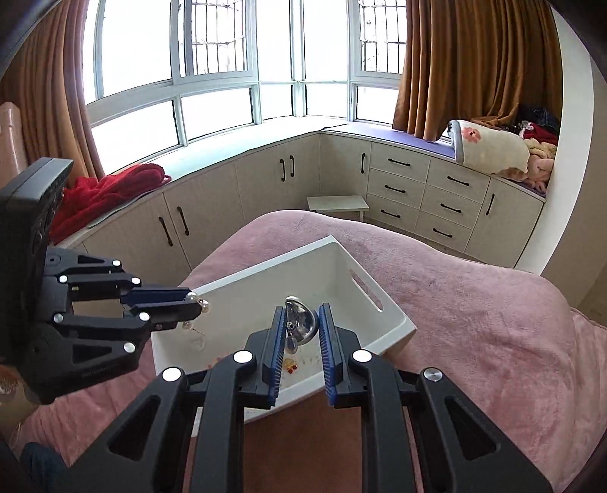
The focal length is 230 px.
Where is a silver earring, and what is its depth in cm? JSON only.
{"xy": [300, 322], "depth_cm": 12.0}
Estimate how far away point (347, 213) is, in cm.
140.9
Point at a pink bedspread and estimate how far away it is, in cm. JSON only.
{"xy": [474, 322], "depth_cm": 29.6}
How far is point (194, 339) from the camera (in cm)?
32.2
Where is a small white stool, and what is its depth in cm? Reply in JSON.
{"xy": [338, 205], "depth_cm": 137.3}
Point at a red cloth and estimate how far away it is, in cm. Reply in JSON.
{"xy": [110, 193], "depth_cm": 57.6}
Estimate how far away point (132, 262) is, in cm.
69.3
